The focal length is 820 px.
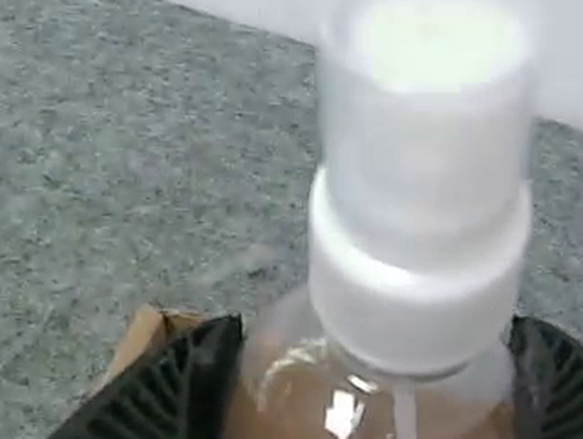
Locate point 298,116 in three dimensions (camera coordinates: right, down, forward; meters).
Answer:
(0.002, -0.035, 0.279)

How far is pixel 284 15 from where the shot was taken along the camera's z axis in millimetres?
306

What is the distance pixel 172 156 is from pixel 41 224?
0.045m

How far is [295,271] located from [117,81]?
0.325ft

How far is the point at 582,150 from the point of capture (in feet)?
0.914

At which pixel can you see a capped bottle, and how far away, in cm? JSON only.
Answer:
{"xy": [417, 278], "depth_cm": 7.6}

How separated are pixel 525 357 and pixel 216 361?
0.130ft

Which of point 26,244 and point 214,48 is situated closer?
point 26,244

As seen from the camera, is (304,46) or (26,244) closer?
(26,244)

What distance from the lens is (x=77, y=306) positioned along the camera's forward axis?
0.220m

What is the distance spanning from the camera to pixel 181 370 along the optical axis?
0.105 meters

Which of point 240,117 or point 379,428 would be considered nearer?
point 379,428

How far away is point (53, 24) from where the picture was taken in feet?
0.987

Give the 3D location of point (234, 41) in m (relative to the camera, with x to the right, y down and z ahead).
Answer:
(-0.021, -0.066, 0.304)

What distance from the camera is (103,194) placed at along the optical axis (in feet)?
0.813

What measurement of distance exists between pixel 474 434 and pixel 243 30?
0.777 feet

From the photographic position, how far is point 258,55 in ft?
0.982

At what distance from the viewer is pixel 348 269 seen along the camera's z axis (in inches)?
3.09
